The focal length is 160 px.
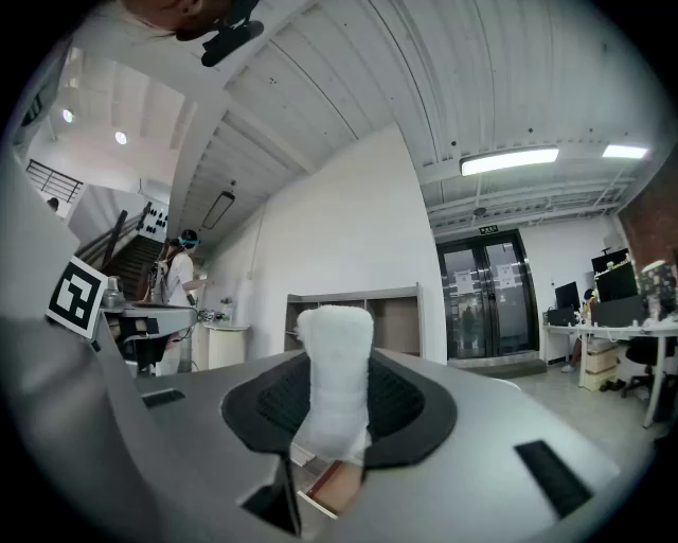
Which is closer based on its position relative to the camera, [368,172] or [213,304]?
[368,172]

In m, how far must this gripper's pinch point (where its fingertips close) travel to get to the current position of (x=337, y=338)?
0.015

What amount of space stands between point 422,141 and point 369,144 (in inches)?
26.27

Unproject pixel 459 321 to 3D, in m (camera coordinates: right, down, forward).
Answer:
(2.401, 1.075, 2.735)

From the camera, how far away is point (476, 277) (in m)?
2.738

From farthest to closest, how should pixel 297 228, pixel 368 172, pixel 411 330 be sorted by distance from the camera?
pixel 297 228 > pixel 368 172 > pixel 411 330

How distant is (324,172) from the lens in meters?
1.553

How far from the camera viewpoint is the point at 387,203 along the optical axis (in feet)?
3.344

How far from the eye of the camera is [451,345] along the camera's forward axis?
2.694 m

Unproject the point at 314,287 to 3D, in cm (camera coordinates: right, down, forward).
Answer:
(-20.4, 14.1, 118.0)

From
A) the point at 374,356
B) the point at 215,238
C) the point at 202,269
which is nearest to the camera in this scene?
the point at 374,356

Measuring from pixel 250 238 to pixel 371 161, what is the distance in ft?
6.345

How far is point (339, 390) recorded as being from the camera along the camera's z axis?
8.9 centimetres

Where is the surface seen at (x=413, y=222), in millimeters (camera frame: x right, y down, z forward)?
(430, -280, 882)

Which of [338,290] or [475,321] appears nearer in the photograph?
[338,290]

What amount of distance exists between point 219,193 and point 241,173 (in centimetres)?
63.1

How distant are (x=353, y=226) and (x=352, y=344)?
1.096 m

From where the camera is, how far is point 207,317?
1.276m

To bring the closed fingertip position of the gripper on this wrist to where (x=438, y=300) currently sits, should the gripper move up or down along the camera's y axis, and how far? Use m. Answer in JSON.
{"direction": "down", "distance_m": 0.102}

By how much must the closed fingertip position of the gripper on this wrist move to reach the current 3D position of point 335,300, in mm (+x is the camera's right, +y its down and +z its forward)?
(-28, 129, 803)

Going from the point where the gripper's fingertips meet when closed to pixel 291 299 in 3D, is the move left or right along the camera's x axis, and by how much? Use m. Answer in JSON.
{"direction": "left", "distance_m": 0.359}

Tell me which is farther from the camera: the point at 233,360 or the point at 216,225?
the point at 216,225

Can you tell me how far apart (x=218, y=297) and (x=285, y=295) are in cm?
204.6

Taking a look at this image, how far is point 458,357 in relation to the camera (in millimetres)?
2542

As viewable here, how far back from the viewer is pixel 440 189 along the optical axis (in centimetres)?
201.8

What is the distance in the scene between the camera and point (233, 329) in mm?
1125

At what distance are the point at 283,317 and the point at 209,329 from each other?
29.10 inches
